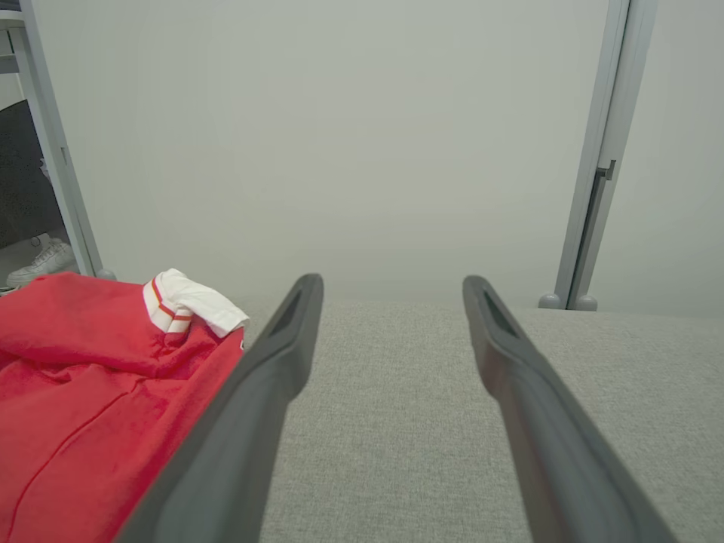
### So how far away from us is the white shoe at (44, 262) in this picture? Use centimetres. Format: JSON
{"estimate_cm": 128.8}

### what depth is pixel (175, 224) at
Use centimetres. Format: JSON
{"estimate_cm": 79.1}

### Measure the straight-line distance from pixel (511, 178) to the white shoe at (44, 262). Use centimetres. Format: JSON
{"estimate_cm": 147.2}

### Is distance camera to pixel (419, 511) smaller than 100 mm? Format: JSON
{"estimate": false}

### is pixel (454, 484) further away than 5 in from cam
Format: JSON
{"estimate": true}

